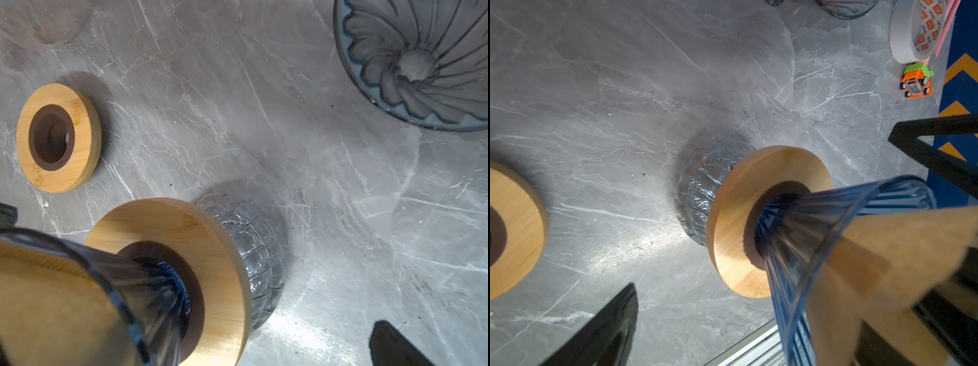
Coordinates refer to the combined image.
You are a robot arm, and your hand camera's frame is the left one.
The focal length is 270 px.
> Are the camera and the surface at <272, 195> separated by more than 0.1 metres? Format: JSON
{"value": true}
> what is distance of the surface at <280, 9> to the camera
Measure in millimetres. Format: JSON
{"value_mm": 219}
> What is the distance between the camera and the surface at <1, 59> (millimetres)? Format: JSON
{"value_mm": 326}
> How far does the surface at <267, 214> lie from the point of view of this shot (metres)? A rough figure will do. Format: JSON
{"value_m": 0.23}
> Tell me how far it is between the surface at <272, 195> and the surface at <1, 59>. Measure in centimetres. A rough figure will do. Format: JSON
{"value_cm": 36}
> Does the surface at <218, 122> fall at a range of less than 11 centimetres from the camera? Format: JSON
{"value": false}
